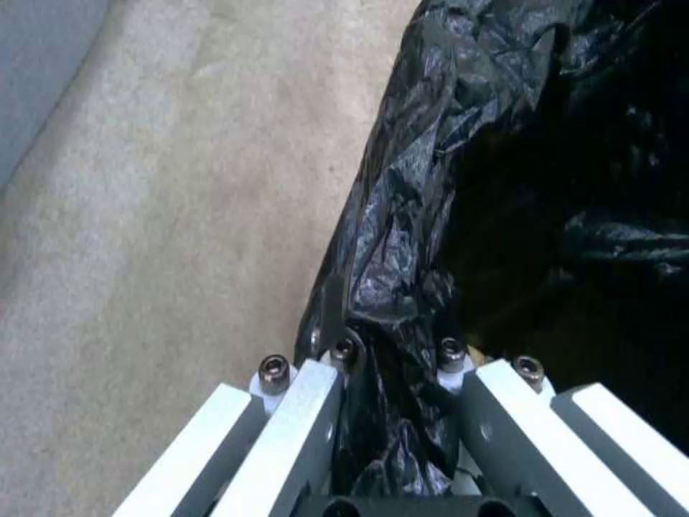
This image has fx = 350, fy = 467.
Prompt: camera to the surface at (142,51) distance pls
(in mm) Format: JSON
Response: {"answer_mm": 498}

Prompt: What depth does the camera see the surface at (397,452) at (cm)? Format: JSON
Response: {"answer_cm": 9.2}

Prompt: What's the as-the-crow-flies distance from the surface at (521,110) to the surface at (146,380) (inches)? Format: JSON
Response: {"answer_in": 15.5}

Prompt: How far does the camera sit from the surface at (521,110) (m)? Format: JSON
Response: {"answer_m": 0.136}

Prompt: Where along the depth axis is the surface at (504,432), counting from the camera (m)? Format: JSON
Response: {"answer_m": 0.077}

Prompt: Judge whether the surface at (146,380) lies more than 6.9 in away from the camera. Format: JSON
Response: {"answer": true}

